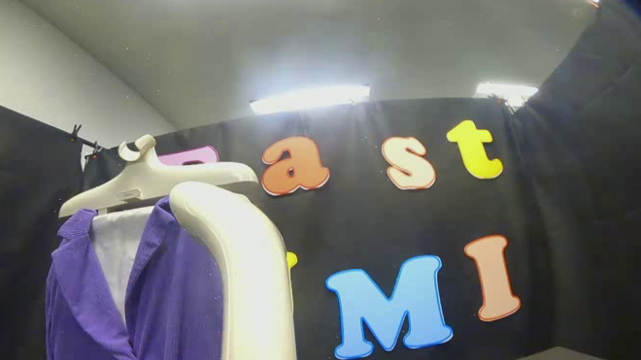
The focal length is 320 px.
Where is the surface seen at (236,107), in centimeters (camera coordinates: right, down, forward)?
(-80.4, -87.2, 309.0)

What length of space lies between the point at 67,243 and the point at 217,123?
0.923 meters

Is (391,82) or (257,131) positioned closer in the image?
(257,131)

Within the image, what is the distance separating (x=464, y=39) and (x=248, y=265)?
9.889 ft

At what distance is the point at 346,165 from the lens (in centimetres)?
109.2

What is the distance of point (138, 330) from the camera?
0.326 m

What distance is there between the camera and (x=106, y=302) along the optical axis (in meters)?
0.351

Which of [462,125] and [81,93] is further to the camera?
[81,93]

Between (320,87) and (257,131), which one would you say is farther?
(320,87)

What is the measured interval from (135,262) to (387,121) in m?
1.026

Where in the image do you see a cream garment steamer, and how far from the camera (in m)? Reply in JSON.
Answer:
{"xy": [254, 337], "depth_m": 0.103}

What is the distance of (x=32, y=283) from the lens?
2.180 ft

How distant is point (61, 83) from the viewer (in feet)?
4.773

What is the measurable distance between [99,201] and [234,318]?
0.500m

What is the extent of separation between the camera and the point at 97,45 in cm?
183.1

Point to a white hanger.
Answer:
(148, 177)

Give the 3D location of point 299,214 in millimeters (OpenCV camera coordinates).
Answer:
(-66, 127, 1012)

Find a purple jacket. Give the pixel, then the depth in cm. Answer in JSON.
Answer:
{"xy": [128, 337], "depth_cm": 32.0}

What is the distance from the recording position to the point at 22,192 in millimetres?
774

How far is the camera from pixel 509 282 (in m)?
0.850
